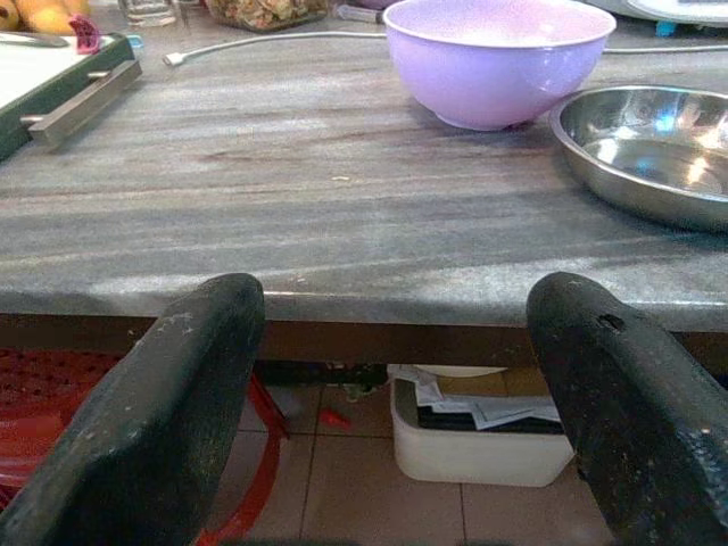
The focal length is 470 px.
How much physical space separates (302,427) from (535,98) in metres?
0.79

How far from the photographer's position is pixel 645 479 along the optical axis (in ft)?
0.21

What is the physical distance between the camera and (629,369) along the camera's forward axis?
2.63 inches

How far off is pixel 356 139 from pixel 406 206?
3.25 inches

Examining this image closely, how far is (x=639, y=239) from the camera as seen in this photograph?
0.21m

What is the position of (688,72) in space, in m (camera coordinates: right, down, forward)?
(0.267, -0.167, 0.387)

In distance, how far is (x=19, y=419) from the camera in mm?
425

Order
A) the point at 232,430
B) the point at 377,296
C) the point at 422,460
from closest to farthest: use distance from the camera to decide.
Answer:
the point at 232,430, the point at 377,296, the point at 422,460

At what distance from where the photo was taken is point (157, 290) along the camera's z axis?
0.636ft

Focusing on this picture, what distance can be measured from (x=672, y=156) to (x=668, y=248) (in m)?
0.09

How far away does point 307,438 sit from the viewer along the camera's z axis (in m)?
0.89

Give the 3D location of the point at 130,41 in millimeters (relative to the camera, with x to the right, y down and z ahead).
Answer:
(-240, -231, 462)

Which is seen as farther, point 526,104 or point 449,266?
point 526,104

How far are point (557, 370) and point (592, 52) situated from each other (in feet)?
0.73

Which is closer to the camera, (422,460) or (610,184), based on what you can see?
(610,184)

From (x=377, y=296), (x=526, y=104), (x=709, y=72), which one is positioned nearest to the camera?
(x=377, y=296)

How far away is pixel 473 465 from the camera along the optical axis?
0.78 m

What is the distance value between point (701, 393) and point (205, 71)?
0.44 metres

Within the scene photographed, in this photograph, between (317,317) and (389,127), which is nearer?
(317,317)

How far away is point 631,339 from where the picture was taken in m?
0.07

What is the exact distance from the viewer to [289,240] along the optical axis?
0.708ft

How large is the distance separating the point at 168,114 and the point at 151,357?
31.5 centimetres

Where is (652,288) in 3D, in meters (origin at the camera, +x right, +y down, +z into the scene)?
(0.116, 0.007, 0.190)
